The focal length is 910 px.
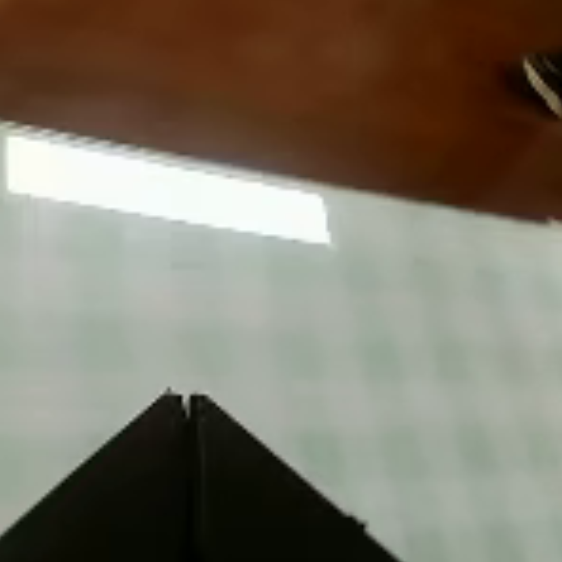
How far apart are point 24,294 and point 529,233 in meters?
0.511

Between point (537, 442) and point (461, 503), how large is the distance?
0.111m

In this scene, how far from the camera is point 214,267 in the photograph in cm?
63.3

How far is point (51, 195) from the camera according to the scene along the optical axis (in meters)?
0.580

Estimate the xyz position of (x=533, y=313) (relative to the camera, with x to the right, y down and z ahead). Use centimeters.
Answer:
(21.9, 2.8, 81.7)

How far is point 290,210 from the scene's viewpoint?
2.304 ft

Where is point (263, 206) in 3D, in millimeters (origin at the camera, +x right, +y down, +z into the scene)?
(-13, -56, 687)

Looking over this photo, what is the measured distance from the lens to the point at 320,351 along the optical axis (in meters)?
0.655

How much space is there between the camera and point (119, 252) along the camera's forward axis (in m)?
0.592

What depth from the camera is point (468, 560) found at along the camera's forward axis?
0.647 m

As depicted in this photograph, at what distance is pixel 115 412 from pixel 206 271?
0.431 feet

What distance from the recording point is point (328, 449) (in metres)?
0.619

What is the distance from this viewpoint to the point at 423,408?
0.688 m

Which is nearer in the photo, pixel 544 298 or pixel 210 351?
pixel 210 351

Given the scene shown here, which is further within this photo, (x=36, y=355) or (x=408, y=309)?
(x=408, y=309)

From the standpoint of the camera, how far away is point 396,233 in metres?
0.761

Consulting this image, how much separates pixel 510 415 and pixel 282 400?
8.64 inches

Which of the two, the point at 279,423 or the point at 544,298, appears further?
the point at 544,298

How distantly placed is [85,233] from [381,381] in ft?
0.800

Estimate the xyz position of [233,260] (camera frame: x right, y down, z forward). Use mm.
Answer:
(-34, -15, 646)

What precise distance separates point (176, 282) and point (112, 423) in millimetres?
115
